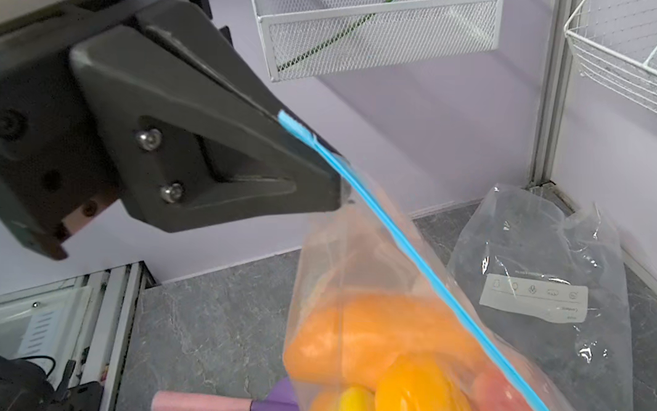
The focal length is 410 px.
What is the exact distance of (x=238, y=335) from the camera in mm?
591

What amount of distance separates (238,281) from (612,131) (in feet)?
2.02

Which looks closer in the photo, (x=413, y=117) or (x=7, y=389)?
(x=7, y=389)

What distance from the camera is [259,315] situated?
613 mm

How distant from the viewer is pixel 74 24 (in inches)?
5.89

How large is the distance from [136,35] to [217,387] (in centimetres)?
46.6

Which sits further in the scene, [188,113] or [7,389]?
[7,389]

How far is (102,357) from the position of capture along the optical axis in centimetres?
60.5

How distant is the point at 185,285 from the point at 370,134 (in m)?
0.36

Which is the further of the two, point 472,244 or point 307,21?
point 472,244

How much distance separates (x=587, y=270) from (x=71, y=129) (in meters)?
0.61

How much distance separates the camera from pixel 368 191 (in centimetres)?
13.9

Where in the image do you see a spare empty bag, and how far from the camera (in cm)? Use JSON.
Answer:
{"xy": [547, 256], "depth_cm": 57.8}

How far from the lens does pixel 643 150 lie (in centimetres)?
51.4

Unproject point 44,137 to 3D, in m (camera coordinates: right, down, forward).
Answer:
(-0.078, -0.016, 0.141)

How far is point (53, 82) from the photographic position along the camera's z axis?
140 mm

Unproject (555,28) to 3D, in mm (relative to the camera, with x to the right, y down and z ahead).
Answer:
(367, -267, 640)

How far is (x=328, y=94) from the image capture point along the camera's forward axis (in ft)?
2.13
